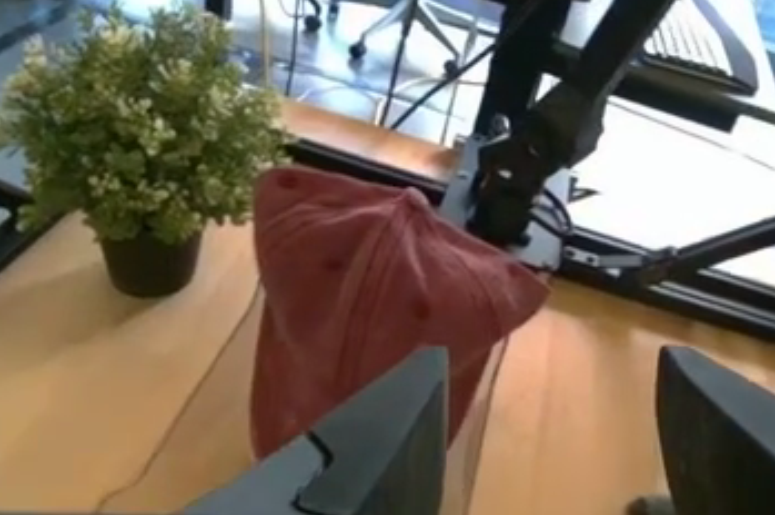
If the dark red cap near (365,303) were moved to the other side of the potted plant, which way would it travel in the picture, left or right?
Answer: left
Put a dot at the midpoint of the dark red cap near (365,303) and the potted plant: is the dark red cap near (365,303) to the dot's right or left?
Answer: right
If a loop walks image rows from top to bottom, which of the dark red cap near (365,303) or the potted plant does it hit last?
Answer: the dark red cap
